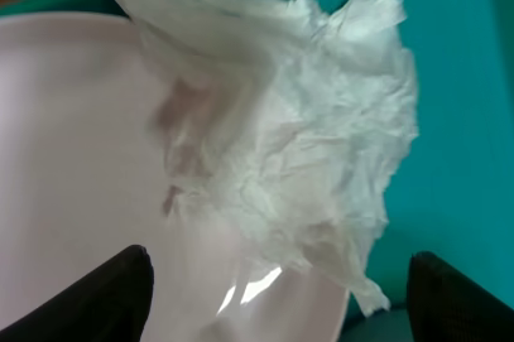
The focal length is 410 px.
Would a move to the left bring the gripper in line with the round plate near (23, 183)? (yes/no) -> yes
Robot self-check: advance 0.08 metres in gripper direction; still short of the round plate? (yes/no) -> no
